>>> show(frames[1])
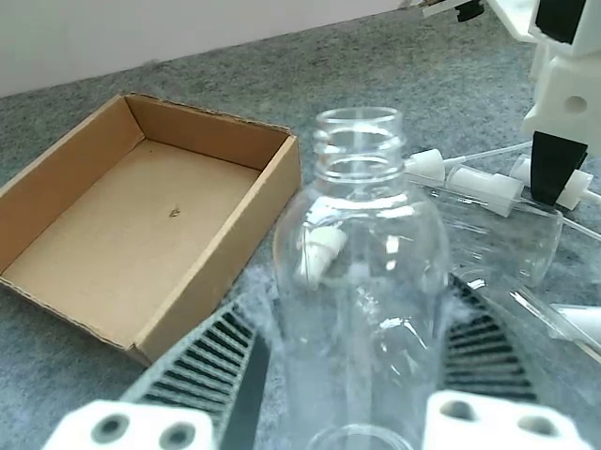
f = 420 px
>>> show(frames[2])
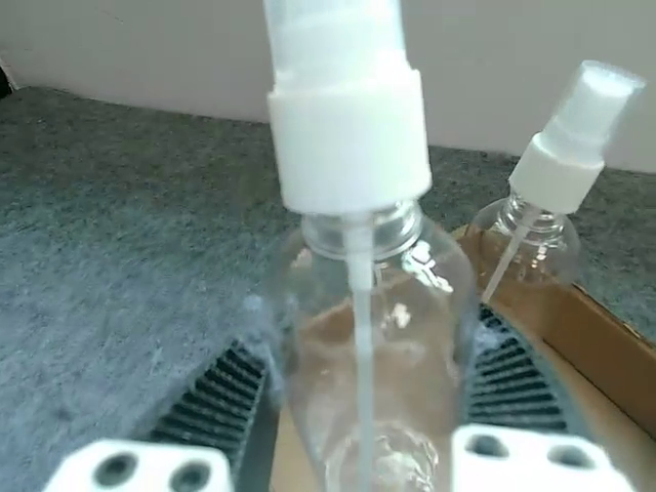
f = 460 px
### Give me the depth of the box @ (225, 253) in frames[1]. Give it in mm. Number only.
228

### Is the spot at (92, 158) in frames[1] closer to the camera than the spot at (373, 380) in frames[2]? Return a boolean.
false

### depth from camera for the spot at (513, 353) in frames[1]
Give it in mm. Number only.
91

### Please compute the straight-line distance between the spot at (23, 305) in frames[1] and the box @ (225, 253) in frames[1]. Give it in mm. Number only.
136

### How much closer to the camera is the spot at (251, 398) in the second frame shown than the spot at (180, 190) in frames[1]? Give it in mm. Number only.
204

